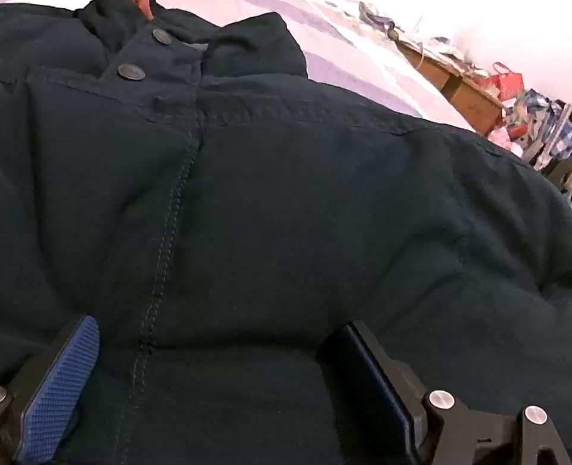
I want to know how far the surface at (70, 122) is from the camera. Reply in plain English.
11.7 cm from the camera.
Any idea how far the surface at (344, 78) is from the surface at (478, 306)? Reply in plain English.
They're about 43.8 cm apart.
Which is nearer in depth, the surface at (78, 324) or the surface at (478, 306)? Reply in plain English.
It's the surface at (78, 324).
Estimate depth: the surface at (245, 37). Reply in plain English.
I'd say 25.5 cm.
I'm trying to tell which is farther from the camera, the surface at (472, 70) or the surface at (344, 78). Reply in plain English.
Farther: the surface at (472, 70)
